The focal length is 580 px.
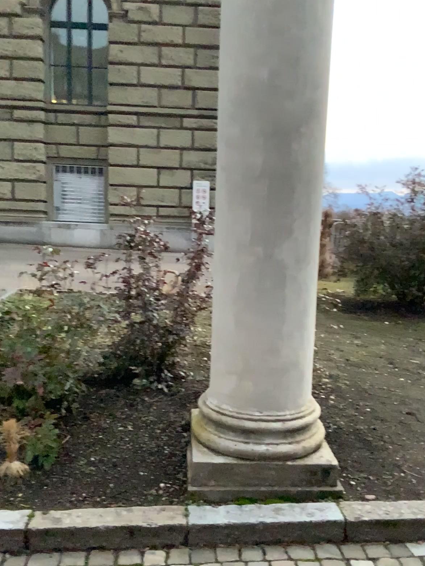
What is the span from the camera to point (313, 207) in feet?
9.04

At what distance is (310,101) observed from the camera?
2.65m

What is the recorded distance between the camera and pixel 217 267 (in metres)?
2.77

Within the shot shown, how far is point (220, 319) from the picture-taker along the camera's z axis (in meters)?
2.81

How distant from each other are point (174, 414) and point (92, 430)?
516 mm

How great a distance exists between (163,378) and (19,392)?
3.20 ft

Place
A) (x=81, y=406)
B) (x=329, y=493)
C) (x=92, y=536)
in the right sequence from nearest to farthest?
(x=92, y=536) → (x=329, y=493) → (x=81, y=406)

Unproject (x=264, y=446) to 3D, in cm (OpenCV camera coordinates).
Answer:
(25, 79, 275)

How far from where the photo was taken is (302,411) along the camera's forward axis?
9.50ft

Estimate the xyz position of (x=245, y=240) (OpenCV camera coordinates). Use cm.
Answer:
(15, -20, 269)

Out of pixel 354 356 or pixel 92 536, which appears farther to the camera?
pixel 354 356

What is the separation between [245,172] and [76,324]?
4.07 feet

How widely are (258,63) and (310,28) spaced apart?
0.29 meters

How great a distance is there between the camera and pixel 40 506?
2623 mm

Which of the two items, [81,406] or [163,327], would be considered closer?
[81,406]

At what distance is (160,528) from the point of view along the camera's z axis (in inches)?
99.6

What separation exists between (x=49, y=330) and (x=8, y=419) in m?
0.56

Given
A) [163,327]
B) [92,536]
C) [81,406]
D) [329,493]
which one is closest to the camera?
[92,536]

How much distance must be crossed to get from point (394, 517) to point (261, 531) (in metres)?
0.63

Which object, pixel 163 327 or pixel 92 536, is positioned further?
pixel 163 327

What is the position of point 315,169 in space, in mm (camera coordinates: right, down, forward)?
(492, -540, 2747)

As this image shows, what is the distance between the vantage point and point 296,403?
286 cm

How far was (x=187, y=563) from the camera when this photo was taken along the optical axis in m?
2.36
